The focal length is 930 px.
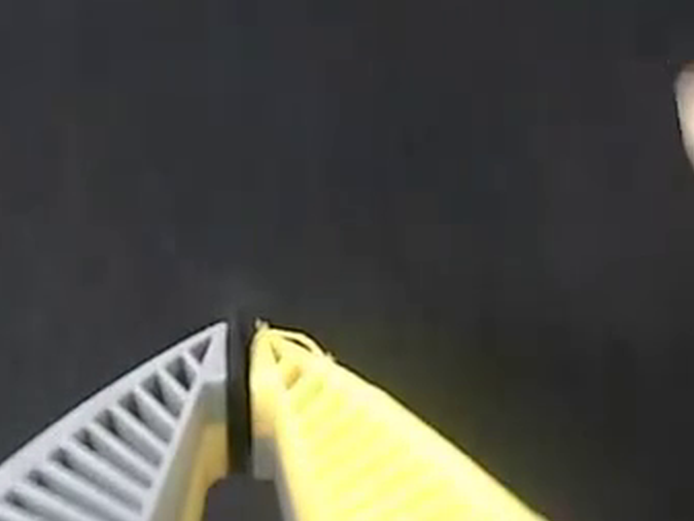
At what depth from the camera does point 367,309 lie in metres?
0.169

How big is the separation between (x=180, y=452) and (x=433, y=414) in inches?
2.57

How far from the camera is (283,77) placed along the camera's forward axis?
0.188 metres

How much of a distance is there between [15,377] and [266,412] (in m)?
0.080

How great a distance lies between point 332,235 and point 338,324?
0.056 feet

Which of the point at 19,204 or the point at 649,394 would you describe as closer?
the point at 649,394

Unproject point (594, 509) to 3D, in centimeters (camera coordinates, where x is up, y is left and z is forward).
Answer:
(-3.8, -3.8, 15.3)

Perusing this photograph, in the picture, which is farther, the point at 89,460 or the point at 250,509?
the point at 250,509

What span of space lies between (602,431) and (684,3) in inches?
3.23

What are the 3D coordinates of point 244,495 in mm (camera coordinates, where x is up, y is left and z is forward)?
(-39, 18, 162)

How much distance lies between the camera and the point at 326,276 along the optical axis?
17.2cm

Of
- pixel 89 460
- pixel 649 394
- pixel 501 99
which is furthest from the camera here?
pixel 501 99

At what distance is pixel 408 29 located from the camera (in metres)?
0.187

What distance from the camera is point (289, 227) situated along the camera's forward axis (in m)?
0.177

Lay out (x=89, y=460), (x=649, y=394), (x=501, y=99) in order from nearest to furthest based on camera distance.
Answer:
(x=89, y=460) < (x=649, y=394) < (x=501, y=99)

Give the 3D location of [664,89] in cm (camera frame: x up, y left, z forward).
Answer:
(3.1, -5.8, 17.3)

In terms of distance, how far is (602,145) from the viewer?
17.2 cm

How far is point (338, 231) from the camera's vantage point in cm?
17.5

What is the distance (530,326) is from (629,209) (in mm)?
27

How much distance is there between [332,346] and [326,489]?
0.070m

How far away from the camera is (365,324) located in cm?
16.8

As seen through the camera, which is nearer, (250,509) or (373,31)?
(250,509)

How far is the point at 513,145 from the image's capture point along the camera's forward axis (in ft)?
0.573
